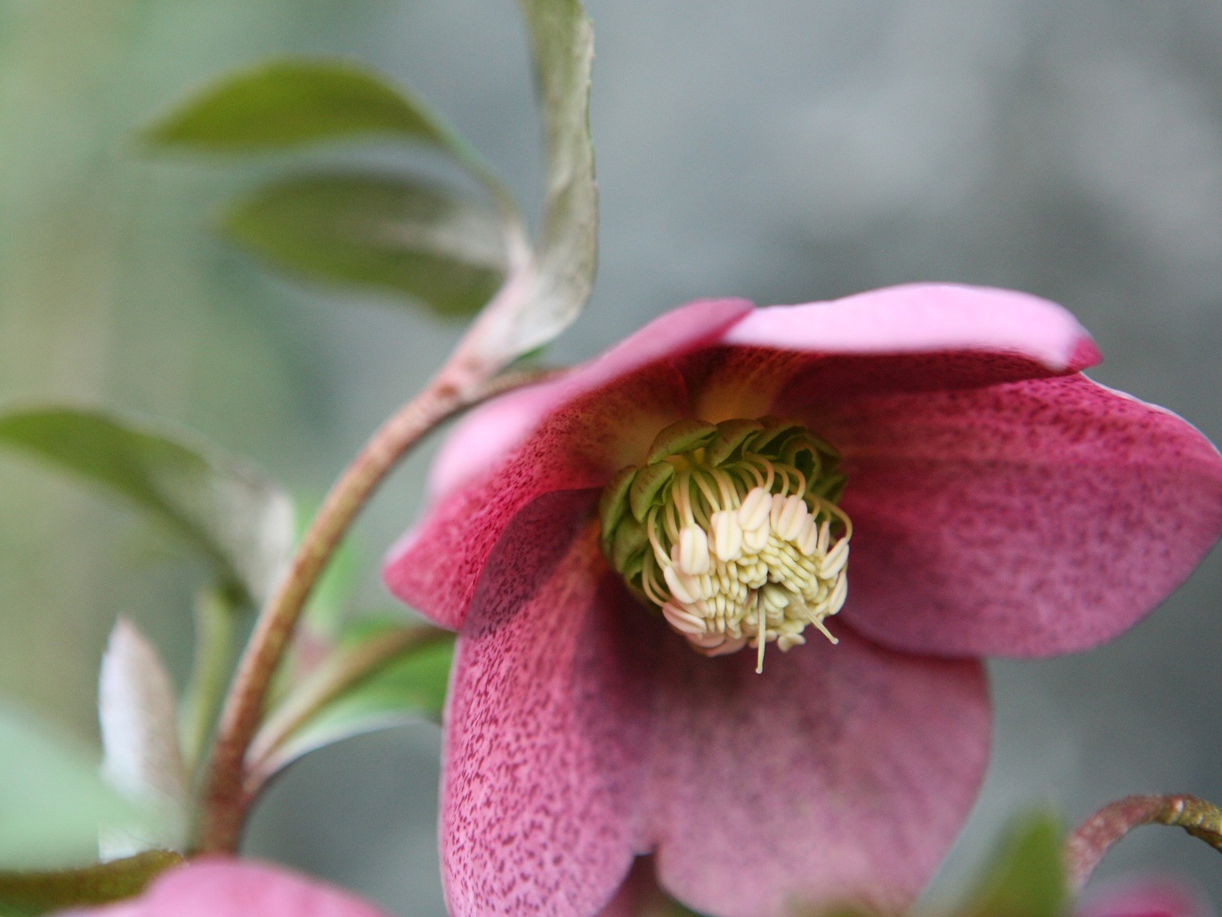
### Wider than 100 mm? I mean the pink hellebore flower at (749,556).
No

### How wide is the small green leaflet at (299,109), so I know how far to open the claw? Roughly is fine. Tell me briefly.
Probably around 8 mm.

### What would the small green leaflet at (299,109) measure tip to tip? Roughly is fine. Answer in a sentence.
My estimate is 26 mm.

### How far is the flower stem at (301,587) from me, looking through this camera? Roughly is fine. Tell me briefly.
140 mm, roughly.

